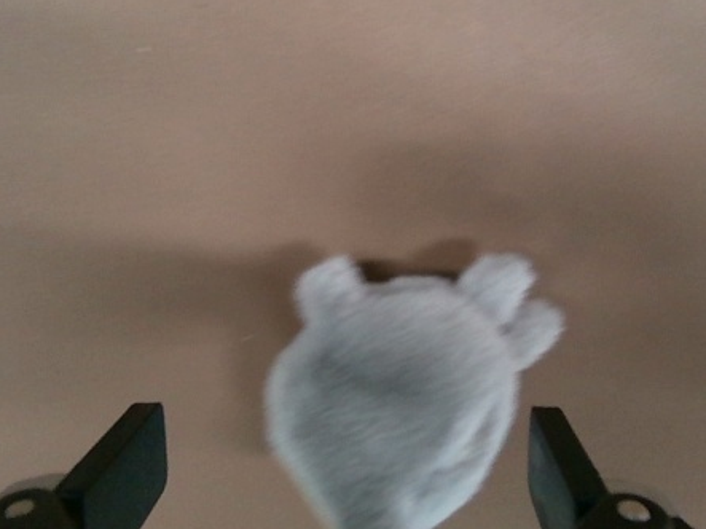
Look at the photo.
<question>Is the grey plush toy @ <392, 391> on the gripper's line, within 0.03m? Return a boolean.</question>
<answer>true</answer>
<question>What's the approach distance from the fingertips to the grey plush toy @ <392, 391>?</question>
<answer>roughly 0.033m</answer>
